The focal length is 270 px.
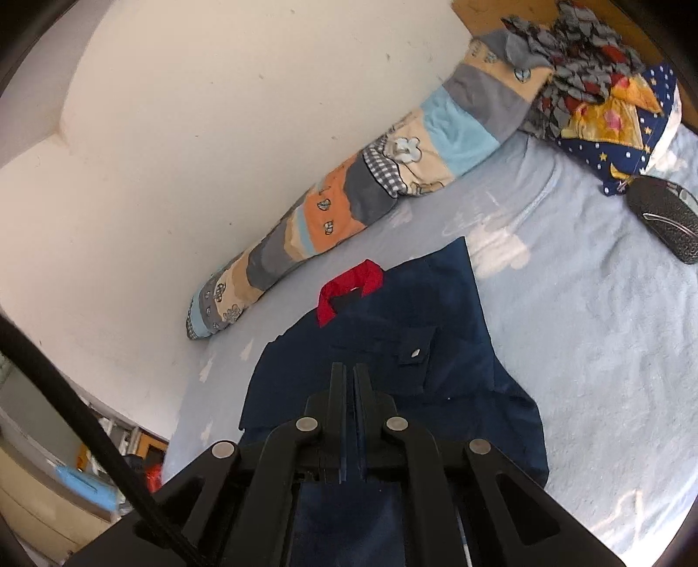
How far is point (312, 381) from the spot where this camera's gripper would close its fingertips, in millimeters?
304

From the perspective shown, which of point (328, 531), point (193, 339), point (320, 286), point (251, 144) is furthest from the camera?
point (193, 339)

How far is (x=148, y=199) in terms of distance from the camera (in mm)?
1231

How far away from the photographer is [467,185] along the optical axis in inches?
19.31

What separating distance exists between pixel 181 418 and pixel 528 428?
125.4cm

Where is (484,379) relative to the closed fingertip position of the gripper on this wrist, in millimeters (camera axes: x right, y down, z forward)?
(142, 44, 109)

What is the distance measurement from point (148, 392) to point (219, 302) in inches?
23.33

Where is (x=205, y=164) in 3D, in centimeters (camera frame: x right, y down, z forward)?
(-71.2, -70.2, 111.8)

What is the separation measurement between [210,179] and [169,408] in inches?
46.44

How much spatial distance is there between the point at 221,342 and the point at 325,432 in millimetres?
1164

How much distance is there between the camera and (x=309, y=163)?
1.13 meters

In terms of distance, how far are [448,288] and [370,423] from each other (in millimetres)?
307

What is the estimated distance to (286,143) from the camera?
1060mm

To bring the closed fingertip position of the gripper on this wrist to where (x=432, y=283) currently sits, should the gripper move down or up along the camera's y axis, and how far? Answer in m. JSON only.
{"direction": "up", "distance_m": 0.062}

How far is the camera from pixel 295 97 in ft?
2.96

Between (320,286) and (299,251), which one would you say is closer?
(320,286)

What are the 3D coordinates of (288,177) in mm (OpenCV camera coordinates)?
(-265, -593, 1177)

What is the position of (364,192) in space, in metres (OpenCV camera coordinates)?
(0.052, -0.268, 0.631)

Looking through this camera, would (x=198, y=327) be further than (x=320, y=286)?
Yes

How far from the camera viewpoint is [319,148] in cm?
107.4

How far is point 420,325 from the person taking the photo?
13.68 inches

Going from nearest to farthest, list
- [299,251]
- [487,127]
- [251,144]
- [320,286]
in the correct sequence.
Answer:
[487,127], [320,286], [299,251], [251,144]

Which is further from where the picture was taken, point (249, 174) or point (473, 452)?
point (249, 174)

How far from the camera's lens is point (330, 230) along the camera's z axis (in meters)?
0.74

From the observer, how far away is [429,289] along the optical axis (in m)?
0.37

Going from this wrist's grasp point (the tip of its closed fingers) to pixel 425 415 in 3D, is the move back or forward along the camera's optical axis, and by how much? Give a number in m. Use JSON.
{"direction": "forward", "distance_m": 0.135}

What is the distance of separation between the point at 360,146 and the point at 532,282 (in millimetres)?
1035
